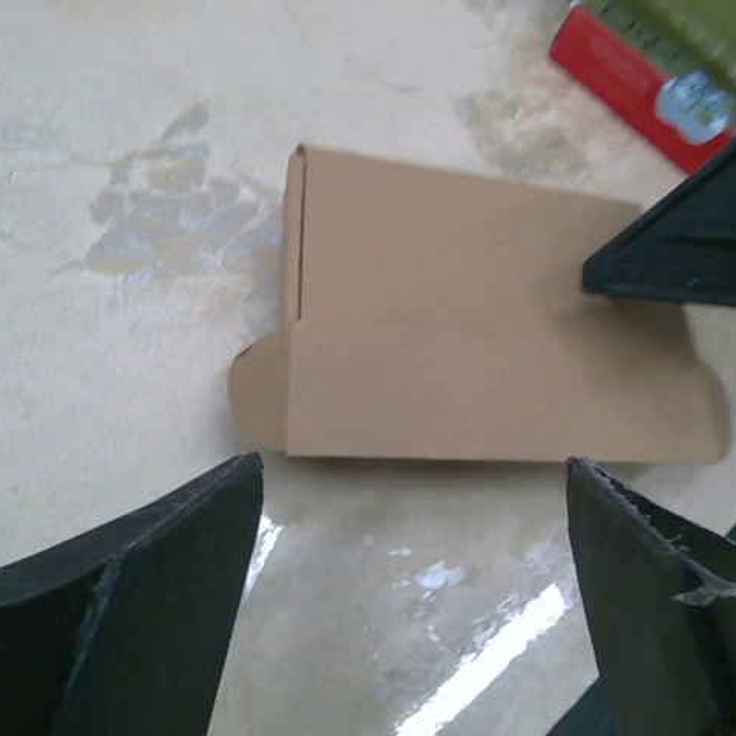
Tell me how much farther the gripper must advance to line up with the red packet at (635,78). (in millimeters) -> 334
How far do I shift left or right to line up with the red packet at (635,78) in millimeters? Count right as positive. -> 139
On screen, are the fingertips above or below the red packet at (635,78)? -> below
